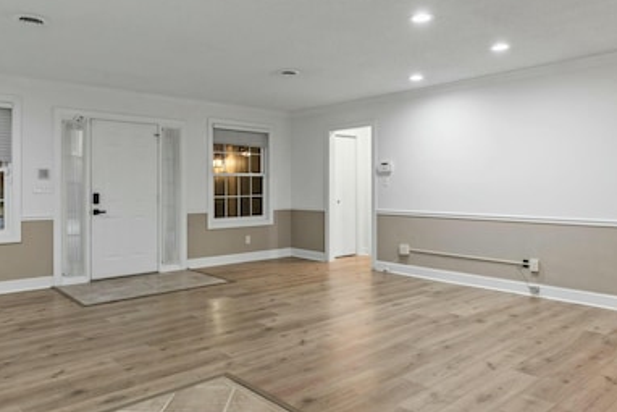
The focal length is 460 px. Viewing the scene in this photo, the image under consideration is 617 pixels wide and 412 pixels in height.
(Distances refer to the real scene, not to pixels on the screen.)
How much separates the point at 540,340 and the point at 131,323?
3394 millimetres

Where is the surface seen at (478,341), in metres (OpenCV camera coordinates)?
(1.32, 1.05, 3.74)

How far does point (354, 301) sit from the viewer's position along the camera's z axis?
4.94 meters

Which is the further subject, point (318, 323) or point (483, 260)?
point (483, 260)

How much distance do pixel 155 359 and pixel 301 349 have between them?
1050mm

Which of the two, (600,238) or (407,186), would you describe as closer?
(600,238)

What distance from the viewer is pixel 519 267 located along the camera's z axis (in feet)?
17.6

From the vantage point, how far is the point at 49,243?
209 inches

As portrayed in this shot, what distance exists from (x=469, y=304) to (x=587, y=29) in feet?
8.88

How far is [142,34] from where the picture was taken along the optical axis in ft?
12.2

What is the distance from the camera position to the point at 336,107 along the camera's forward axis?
714 centimetres

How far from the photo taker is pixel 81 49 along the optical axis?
13.4 ft

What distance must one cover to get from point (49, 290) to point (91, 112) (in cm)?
221

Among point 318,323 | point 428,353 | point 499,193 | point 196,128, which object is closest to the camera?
point 428,353

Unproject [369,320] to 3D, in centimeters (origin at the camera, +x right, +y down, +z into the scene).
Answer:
(53, 103, 424)

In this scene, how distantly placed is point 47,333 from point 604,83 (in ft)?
18.5

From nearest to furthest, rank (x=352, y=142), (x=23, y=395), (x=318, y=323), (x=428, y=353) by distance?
(x=23, y=395)
(x=428, y=353)
(x=318, y=323)
(x=352, y=142)

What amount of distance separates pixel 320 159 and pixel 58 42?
4360 millimetres

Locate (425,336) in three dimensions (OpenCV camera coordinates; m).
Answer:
(0.93, 1.05, 3.82)

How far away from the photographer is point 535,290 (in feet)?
17.2

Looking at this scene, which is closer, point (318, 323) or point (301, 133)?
point (318, 323)

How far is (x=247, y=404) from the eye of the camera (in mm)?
2612

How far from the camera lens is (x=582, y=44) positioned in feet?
14.1
